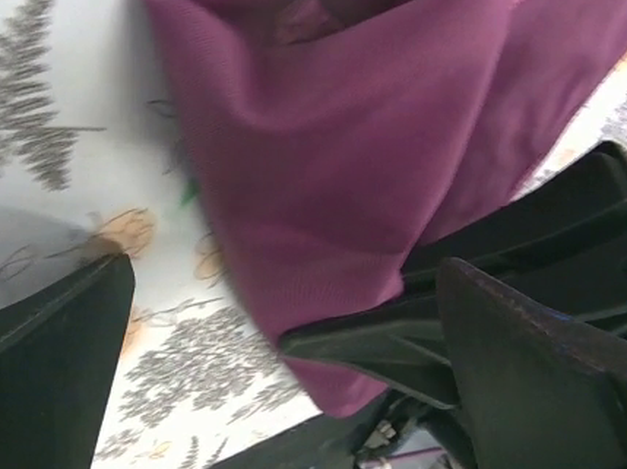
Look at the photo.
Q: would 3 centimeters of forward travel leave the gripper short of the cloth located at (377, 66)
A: No.
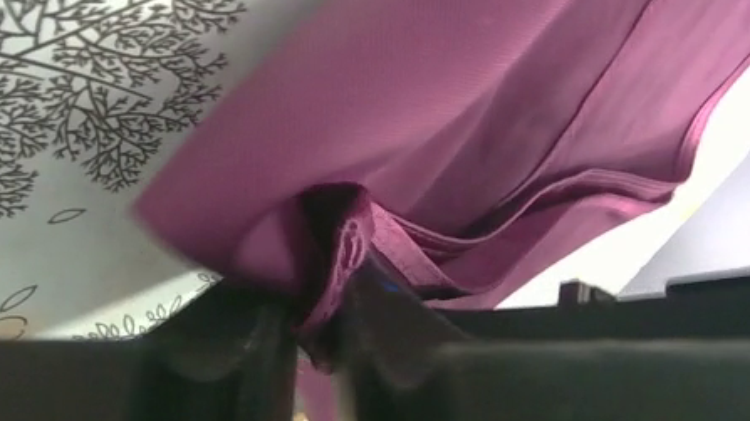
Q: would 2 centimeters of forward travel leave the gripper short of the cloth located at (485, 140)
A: Yes.
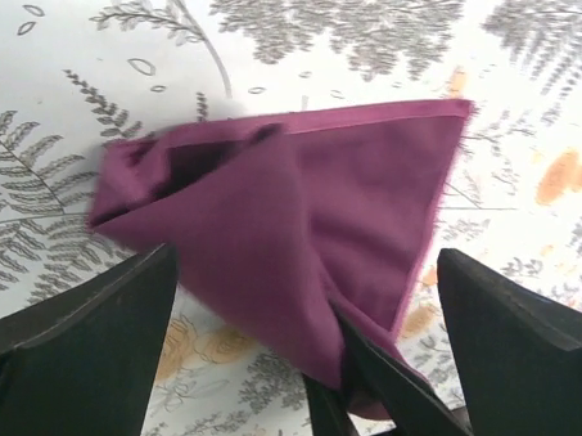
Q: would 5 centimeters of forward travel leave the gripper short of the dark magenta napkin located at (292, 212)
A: No.
